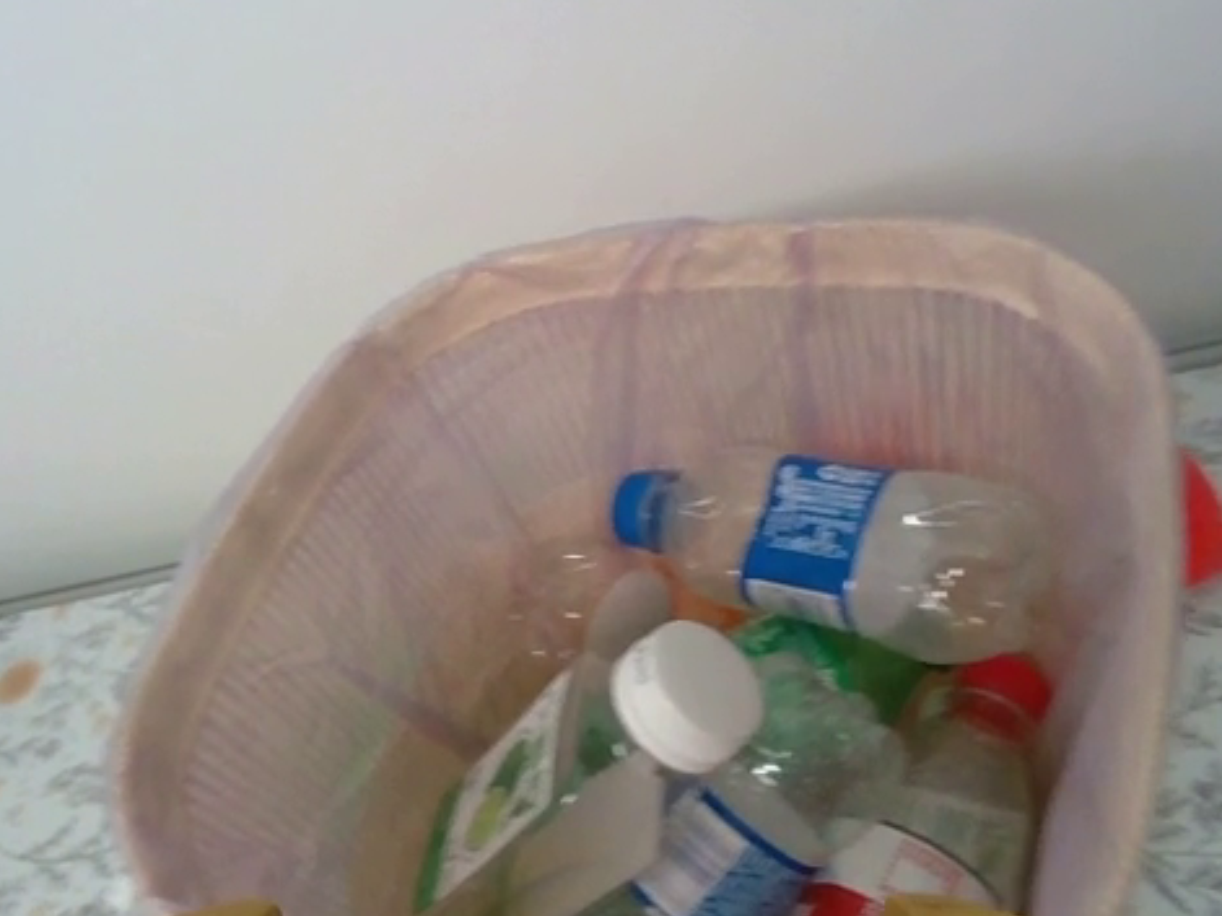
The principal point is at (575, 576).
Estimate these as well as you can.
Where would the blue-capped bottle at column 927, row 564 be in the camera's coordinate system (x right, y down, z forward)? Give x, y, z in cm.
[10.9, -0.4, 31.7]
